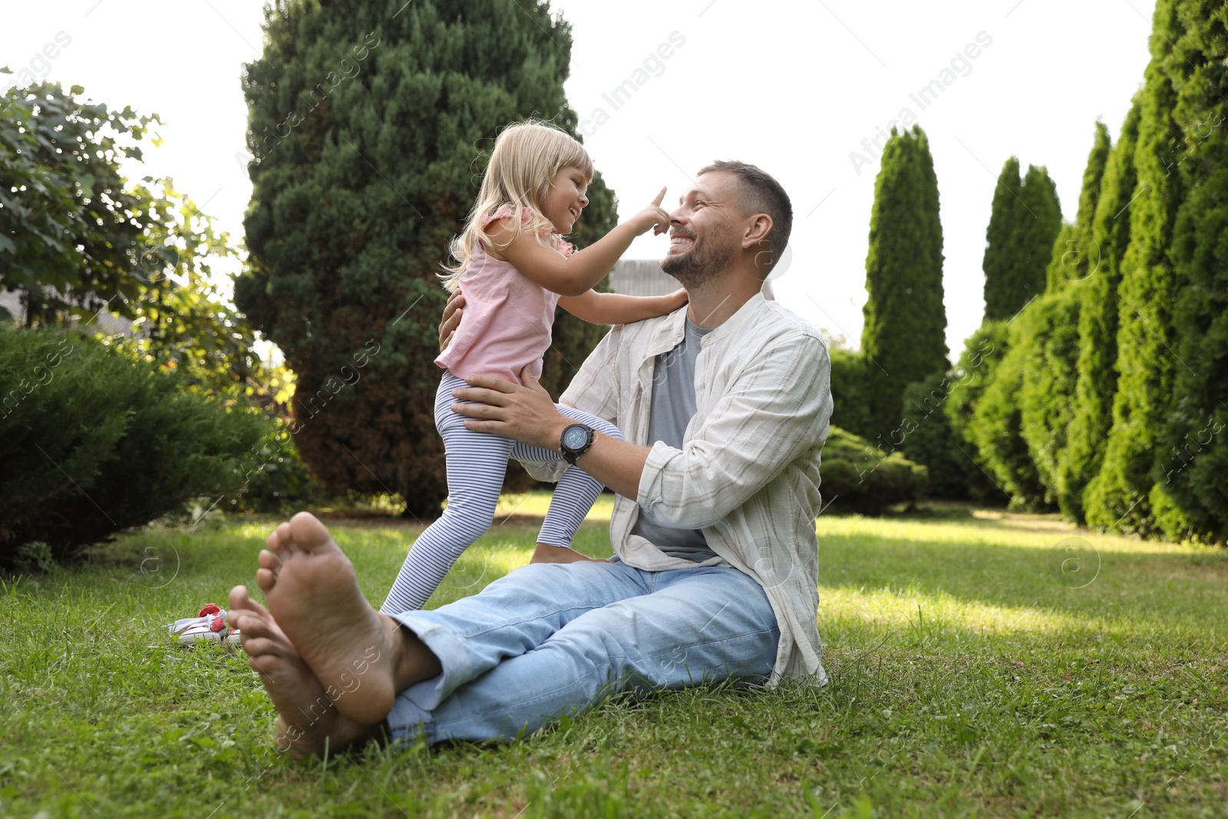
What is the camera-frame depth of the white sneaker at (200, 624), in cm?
286.3
